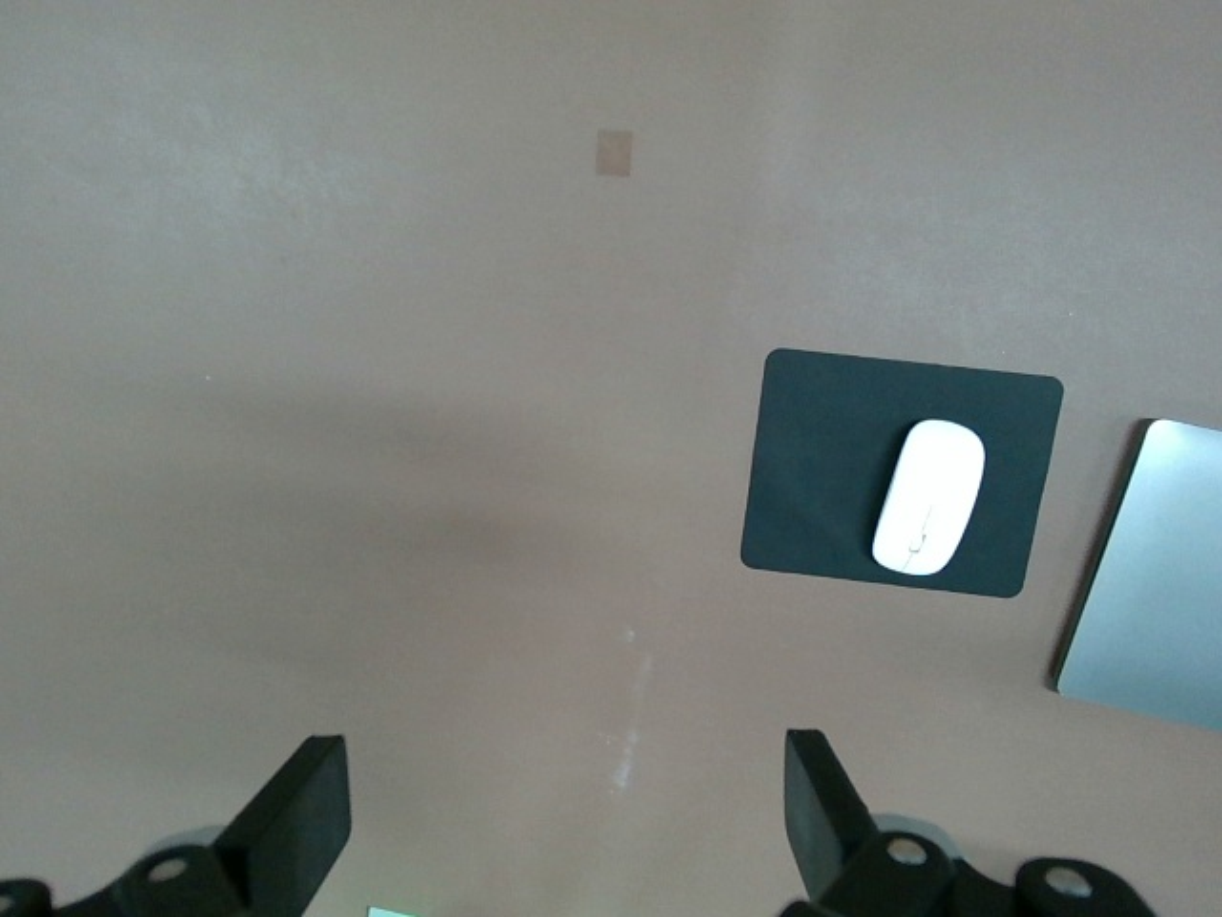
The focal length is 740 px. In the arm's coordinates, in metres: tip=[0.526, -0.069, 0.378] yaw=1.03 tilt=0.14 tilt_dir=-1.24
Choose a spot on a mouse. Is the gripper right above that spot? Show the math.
Mouse: at (940, 469)
Going straight down, the gripper lands at: (651, 447)
Error right in the picture ≈ 0.199 m
Error up in the picture ≈ -0.012 m
Picture right, in the arm's axes = (cos(yaw), sin(yaw)) = (cos(1.03), sin(1.03)) = (0.515, 0.857)
Picture up, in the arm's axes = (-sin(yaw), cos(yaw)) = (-0.857, 0.515)
Move = error right × picture right + error up × picture up = 0.199 × (0.515, 0.857) + (-0.012) × (-0.857, 0.515) = (0.113, 0.164) m
Goal = tip + move = (0.526, -0.069) + (0.113, 0.164) = (0.639, 0.095) m
Distance to move = √(0.113² + 0.164²) = 0.199 m
Lined up (within 0.02 m)? 0.199 ≥ 0.02, so no
